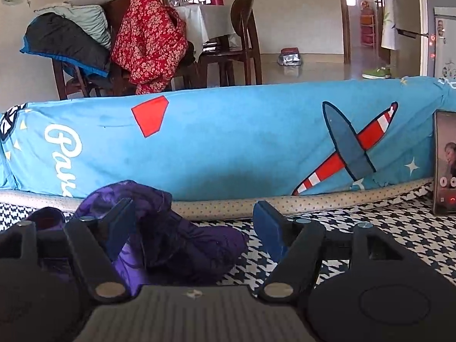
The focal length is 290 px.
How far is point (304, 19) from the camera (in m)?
3.26
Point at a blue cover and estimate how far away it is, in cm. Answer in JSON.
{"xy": [230, 140], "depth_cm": 41.3}
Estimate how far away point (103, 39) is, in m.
1.46
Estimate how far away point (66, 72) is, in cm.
165.6
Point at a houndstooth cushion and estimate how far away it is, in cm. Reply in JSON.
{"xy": [422, 238], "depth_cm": 26.9}
